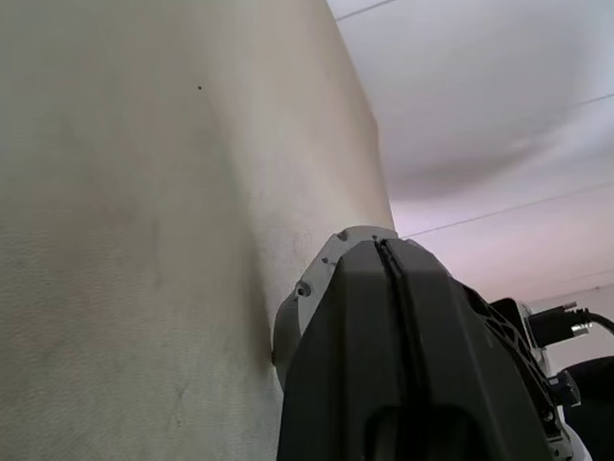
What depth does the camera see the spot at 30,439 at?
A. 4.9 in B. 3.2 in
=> B. 3.2 in
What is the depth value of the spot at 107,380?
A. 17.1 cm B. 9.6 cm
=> B. 9.6 cm
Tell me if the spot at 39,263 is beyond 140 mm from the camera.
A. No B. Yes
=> A. No
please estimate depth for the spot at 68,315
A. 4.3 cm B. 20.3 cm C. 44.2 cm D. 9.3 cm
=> D. 9.3 cm
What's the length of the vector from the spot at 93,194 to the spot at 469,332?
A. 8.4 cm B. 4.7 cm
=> A. 8.4 cm
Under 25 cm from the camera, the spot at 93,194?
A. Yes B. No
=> A. Yes
